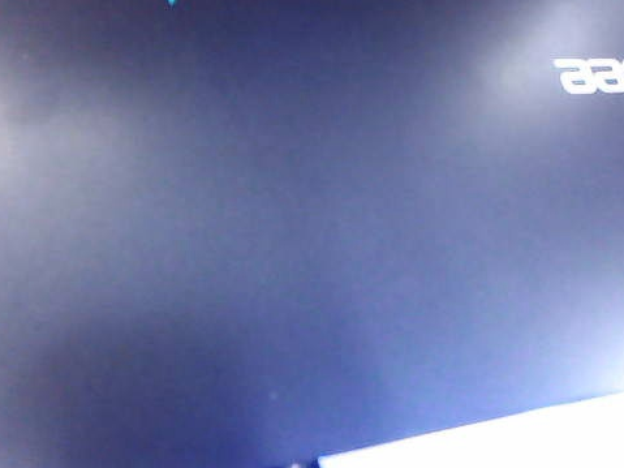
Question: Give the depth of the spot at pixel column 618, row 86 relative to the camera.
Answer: Approximately 14 cm.

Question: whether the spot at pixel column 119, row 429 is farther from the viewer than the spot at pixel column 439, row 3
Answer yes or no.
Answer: No

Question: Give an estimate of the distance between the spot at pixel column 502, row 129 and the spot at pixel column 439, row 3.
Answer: That's roughly 4 cm.

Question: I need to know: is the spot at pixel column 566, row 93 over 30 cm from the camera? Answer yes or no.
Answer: No

